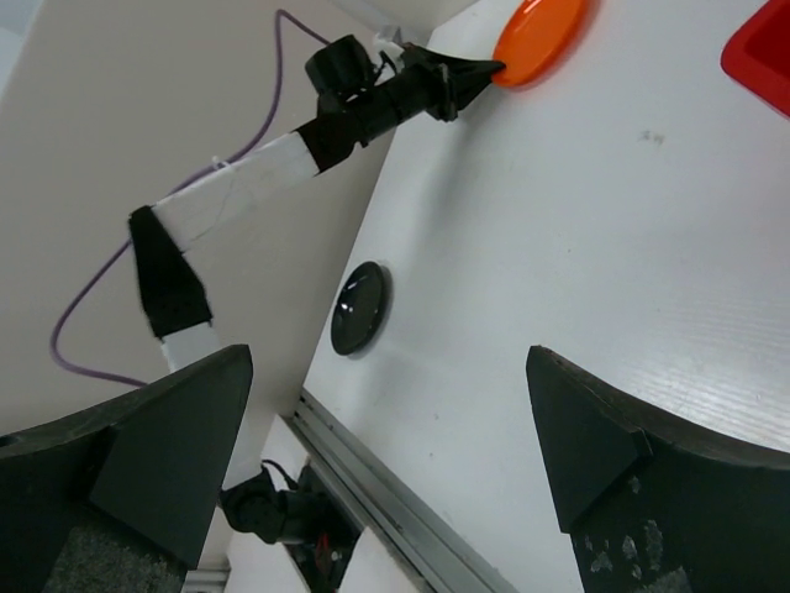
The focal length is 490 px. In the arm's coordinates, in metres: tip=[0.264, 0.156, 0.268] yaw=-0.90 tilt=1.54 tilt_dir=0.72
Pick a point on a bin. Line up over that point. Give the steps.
Bin: at (759, 56)
Spot straight below the gripper: (761, 487)
Gap right in the image ≈ 0.115 m
Gap up in the image ≈ 0.200 m
Image right, in the arm's axes = (cos(yaw), sin(yaw)) = (cos(-0.90), sin(-0.90)) = (0.622, -0.783)
Image up, in the arm's axes = (-sin(yaw), cos(yaw)) = (0.783, 0.622)
Move = gap right × image right + gap up × image up = 0.115 × (0.622, -0.783) + 0.200 × (0.783, 0.622) = (0.228, 0.034) m
Goal = tip + move = (0.264, 0.156) + (0.228, 0.034) = (0.492, 0.190) m
Distance to move = √(0.228² + 0.034²) = 0.231 m
Lined up before moving (within 0.02 m)? 0.231 ≥ 0.02, so no
